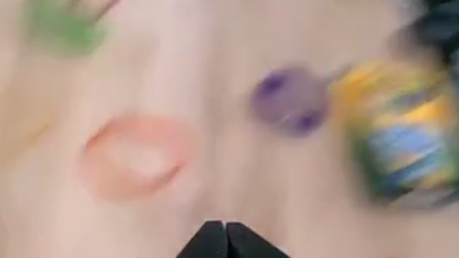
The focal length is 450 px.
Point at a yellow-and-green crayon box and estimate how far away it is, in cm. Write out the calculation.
Location: (395, 106)
Endpoints: (381, 64), (428, 204)
Span in pixels = √((428 − 381)² + (204 − 64)²) = 148 px
Real span ≈ 11.1 cm
Distance = focal length × real span / span in pixels = 450 × 11.1 / 148 = 33.8 cm
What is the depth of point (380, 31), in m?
0.406
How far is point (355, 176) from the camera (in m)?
0.319
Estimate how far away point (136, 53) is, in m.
0.337
